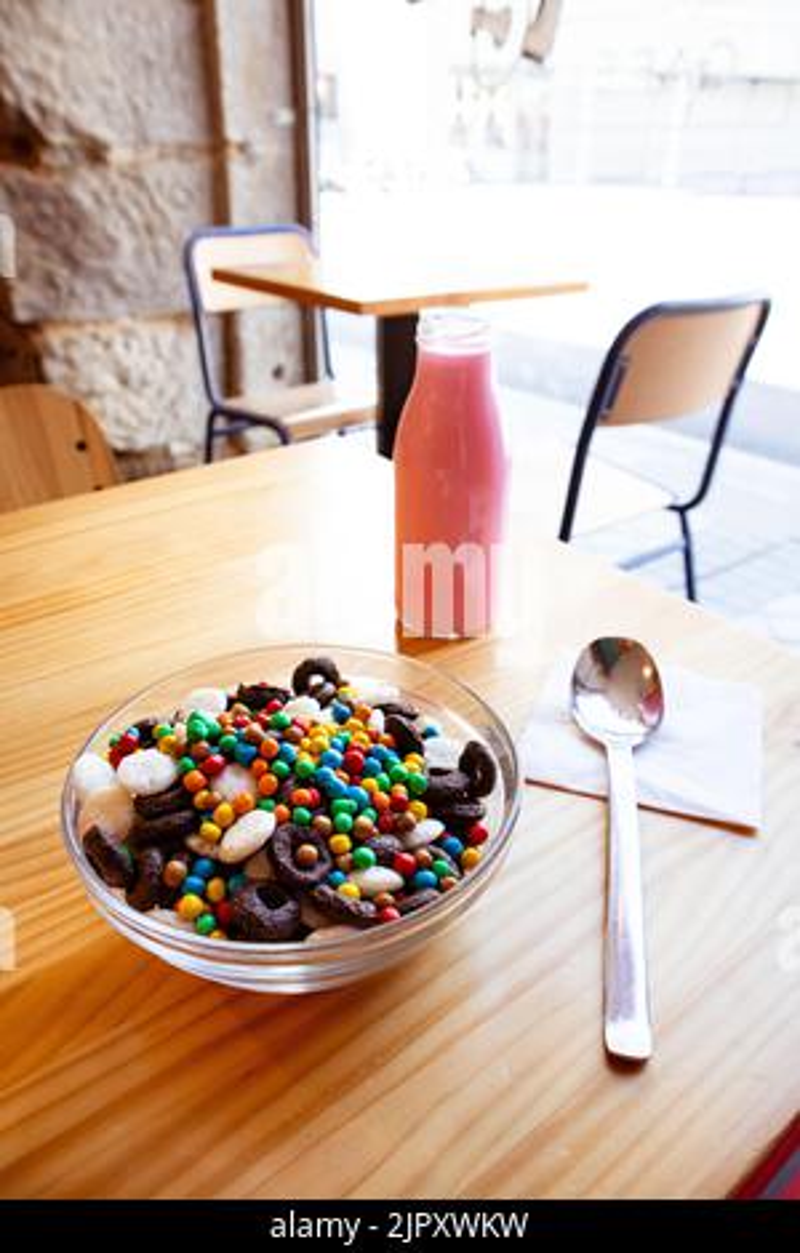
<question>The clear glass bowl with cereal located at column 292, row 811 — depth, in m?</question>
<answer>0.469 metres</answer>
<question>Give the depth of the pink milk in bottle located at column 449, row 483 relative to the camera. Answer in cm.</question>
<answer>62.2 centimetres</answer>
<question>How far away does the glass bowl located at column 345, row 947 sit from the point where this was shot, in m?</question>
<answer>0.420 metres</answer>
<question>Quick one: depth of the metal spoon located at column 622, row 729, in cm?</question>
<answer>56.2 centimetres</answer>
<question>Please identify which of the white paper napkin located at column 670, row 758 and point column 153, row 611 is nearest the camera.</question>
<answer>the white paper napkin located at column 670, row 758</answer>
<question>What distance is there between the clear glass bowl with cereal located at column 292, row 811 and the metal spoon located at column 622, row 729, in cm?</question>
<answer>16.4 centimetres</answer>
